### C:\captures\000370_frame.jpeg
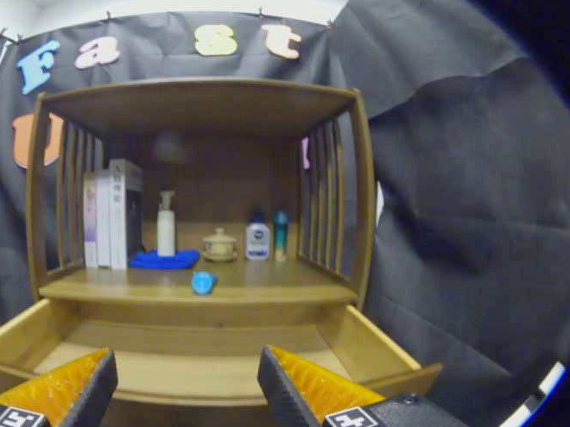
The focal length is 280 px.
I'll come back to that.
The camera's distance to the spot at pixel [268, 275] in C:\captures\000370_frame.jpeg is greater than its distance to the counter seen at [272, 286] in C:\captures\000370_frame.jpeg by 78 mm.
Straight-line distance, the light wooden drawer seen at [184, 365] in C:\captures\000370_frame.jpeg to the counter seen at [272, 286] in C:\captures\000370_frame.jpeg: 209 mm.
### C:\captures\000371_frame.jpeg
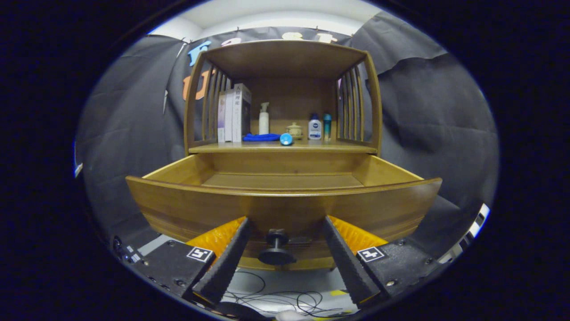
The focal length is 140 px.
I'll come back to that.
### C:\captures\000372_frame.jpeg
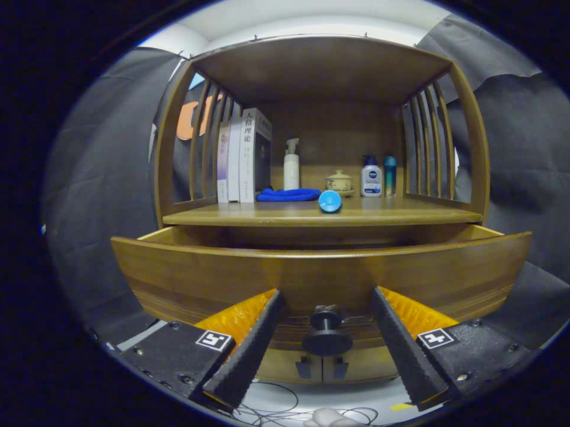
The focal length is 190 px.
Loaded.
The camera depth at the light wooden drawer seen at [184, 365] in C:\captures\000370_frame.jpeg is 327 mm.
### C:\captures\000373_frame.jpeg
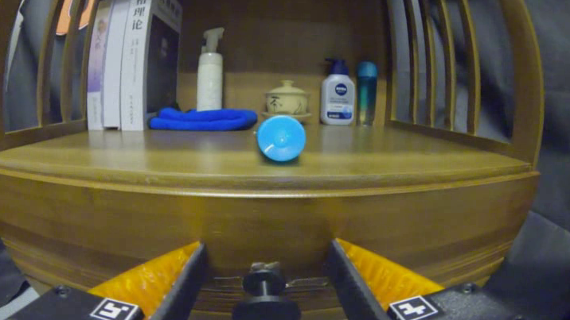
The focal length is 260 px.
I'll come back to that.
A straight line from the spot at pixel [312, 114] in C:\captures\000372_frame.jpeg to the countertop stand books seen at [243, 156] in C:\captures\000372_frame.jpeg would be 283 mm long.
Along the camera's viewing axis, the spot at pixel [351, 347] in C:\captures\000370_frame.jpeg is 365 mm out.
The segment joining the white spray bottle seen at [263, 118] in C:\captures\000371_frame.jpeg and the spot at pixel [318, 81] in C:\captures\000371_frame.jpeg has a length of 359 mm.
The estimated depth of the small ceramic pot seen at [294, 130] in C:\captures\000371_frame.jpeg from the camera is 586 mm.
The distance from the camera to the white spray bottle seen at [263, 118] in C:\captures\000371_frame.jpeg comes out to 598 mm.
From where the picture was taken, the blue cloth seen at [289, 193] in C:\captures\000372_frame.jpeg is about 437 mm away.
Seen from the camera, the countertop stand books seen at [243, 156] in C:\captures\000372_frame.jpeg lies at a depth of 422 mm.
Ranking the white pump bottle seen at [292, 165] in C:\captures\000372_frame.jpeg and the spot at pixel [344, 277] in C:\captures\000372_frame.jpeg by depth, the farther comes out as the white pump bottle seen at [292, 165] in C:\captures\000372_frame.jpeg.
